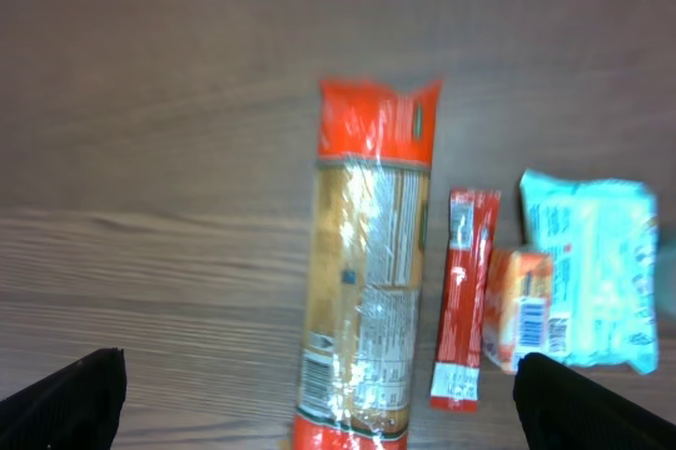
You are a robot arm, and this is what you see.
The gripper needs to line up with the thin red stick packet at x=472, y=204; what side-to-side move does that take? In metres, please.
right 0.104 m
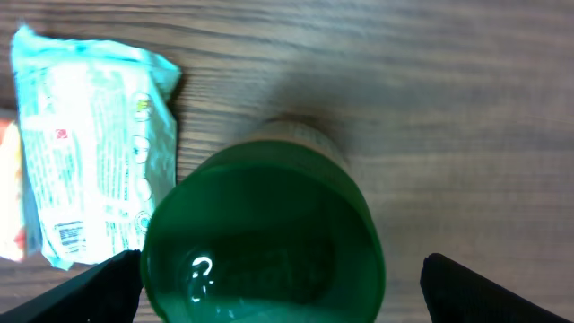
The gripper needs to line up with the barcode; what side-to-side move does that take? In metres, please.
left 0.111 m
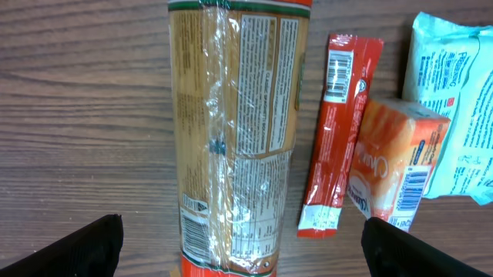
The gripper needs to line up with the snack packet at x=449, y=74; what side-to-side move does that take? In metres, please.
right 0.119 m
